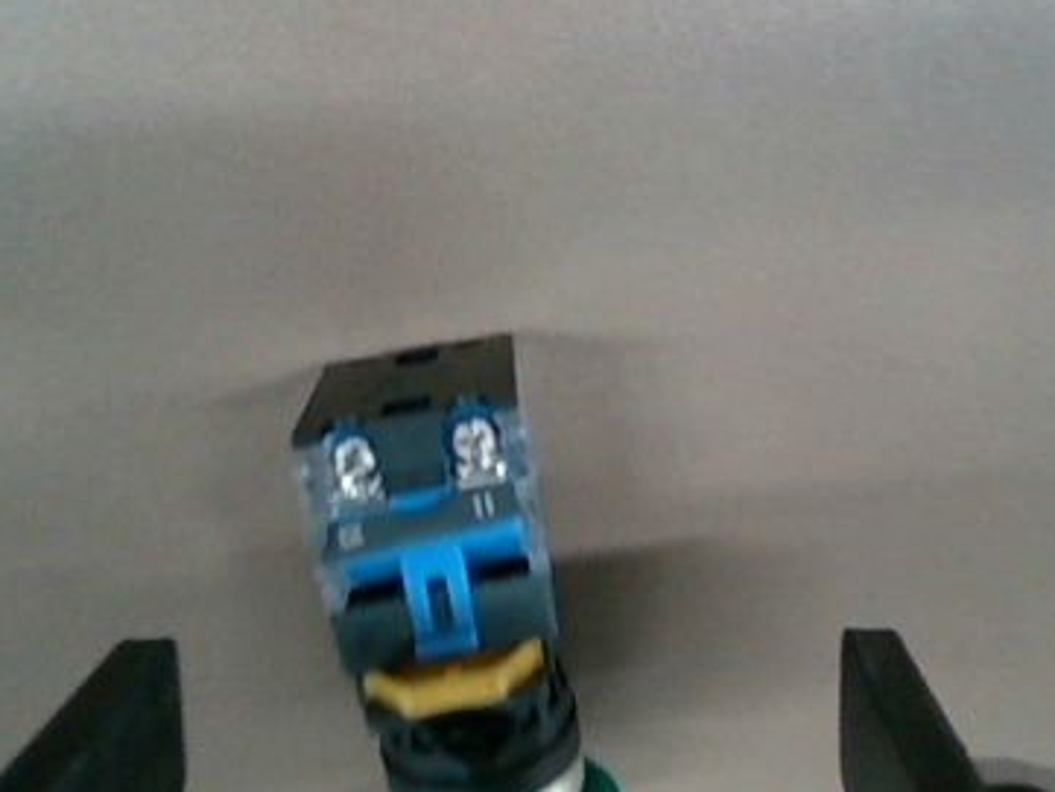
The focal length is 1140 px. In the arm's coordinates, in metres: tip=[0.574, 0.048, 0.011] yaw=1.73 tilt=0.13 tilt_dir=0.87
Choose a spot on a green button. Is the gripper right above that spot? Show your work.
Green button: pixel (454, 641)
Where the gripper would land: (516, 660)
Gap right in the image ≈ -0.009 m
Gap up in the image ≈ 0.009 m
Image right, in the arm's axes = (cos(yaw), sin(yaw)) = (cos(1.73), sin(1.73)) = (-0.159, 0.987)
Image up, in the arm's axes = (-sin(yaw), cos(yaw)) = (-0.987, -0.159)
Move = gap right * image right + gap up * image up = -0.009 * (-0.159, 0.987) + 0.009 * (-0.987, -0.159) = (-0.007, -0.010) m
Target = tip + move = (0.574, 0.048) + (-0.007, -0.010) = (0.567, 0.038) m
Distance to move = sqrt((-0.007)^2 + (-0.010)^2) = 0.012 m
Lined up (within 0.02 m)? 0.012 < 0.02, so yes
